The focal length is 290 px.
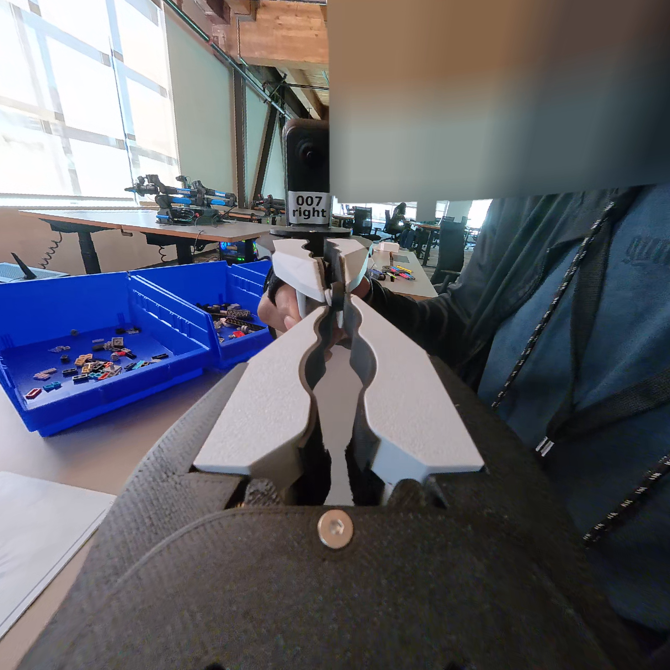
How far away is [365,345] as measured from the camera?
0.333 ft

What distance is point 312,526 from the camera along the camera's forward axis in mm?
51

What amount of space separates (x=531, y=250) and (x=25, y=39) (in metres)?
3.769

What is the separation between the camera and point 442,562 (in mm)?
46

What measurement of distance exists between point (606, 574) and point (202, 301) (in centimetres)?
73.4

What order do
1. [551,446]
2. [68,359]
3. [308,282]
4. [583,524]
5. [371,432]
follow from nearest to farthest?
[371,432], [308,282], [583,524], [551,446], [68,359]

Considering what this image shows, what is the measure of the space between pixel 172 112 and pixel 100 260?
2.129m

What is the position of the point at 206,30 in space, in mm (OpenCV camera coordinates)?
(-1737, -4141, 3892)

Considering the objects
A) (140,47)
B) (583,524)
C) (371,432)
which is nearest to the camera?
(371,432)

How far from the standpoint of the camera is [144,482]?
0.201ft

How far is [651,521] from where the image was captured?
15.5 cm

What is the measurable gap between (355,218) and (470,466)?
502.8 cm

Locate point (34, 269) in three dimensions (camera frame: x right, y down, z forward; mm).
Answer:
(-1650, -362, 1576)

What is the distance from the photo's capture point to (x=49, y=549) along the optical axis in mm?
224

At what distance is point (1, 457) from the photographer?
0.288m

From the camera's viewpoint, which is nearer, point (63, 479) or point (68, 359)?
point (63, 479)

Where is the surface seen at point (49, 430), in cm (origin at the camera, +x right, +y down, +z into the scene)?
(-31.0, 10.3, 31.1)

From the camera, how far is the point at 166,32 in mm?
3217

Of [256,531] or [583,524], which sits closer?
[256,531]

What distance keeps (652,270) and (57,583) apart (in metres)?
0.443

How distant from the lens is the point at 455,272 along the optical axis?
240.5 cm

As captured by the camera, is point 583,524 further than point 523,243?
No

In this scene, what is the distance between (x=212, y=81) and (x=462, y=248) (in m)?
4.434
